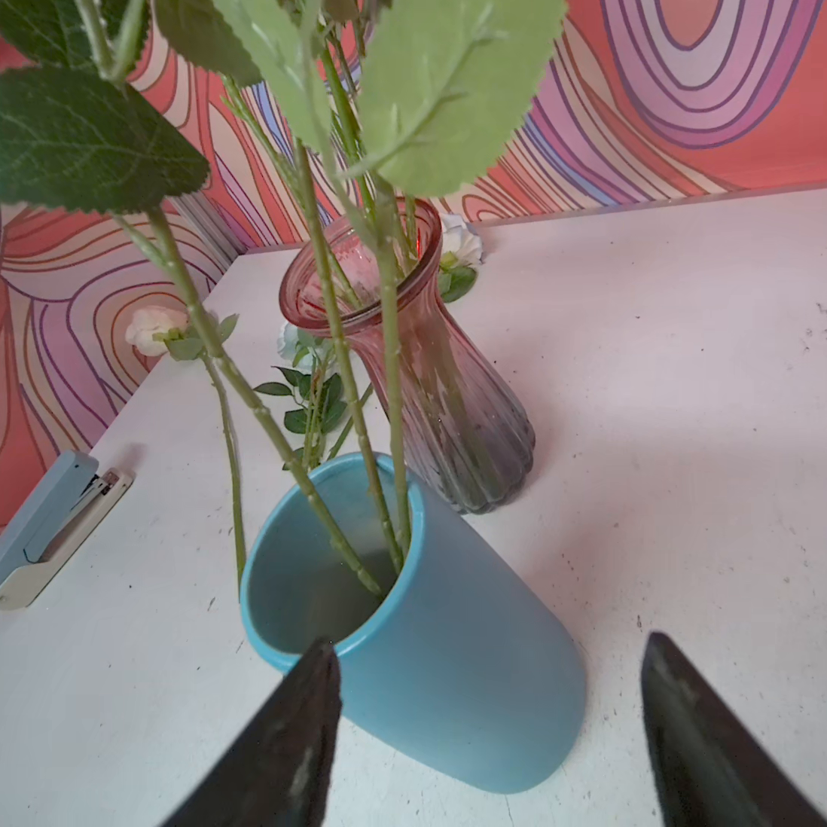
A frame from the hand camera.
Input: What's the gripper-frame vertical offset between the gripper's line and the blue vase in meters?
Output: 0.089 metres down.
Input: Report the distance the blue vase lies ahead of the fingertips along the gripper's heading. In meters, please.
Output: 0.060 metres.
